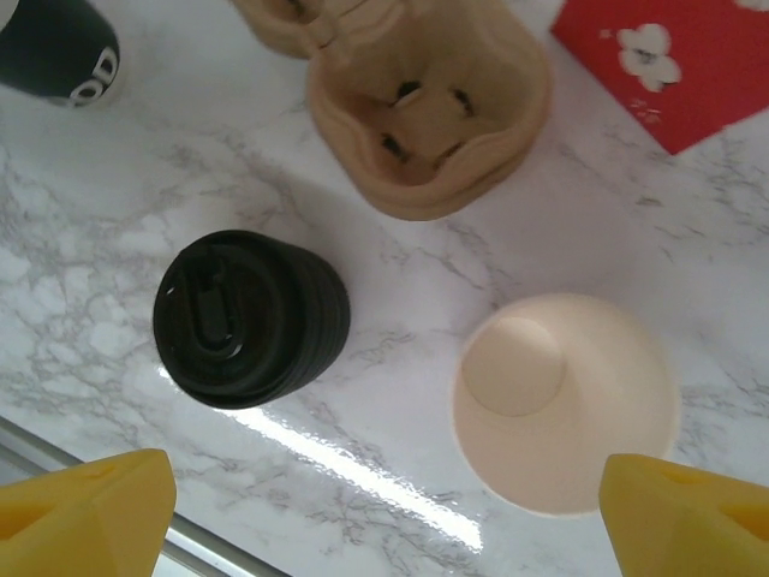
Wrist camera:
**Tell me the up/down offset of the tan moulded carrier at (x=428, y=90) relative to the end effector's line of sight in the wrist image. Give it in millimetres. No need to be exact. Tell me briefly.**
Approximately 64 millimeters up.

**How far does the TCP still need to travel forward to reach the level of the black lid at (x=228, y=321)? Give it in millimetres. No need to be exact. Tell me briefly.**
123 millimeters more.

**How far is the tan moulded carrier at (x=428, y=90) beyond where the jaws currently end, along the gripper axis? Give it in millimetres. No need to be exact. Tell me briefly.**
Approximately 218 millimeters.

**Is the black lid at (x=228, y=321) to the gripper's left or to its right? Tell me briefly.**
That's left.

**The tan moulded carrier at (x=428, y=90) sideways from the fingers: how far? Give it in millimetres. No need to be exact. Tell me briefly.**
22 millimeters right, more or less.

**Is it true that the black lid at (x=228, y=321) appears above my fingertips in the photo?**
Yes.

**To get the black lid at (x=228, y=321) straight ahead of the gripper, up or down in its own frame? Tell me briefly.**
It's down.

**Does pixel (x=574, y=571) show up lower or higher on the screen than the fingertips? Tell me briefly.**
Pixel (x=574, y=571) is lower in the shot.

